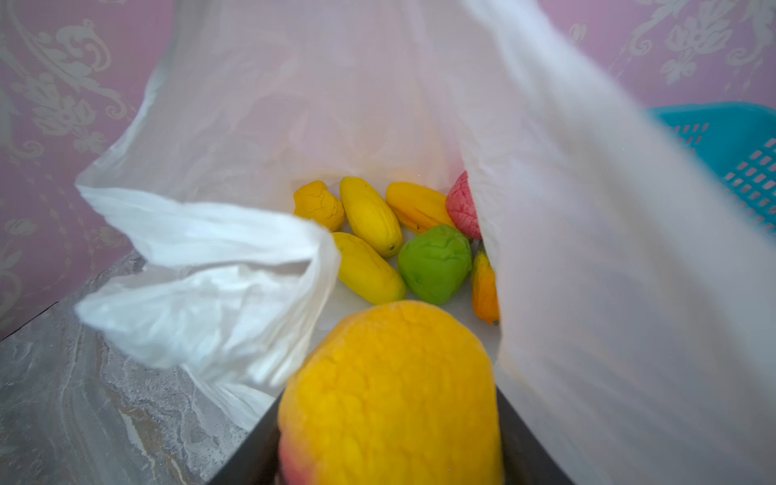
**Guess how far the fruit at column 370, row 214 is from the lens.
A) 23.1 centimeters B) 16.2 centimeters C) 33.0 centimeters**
C

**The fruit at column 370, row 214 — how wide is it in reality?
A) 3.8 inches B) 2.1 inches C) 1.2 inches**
B

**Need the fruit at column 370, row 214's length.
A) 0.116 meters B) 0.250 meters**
A

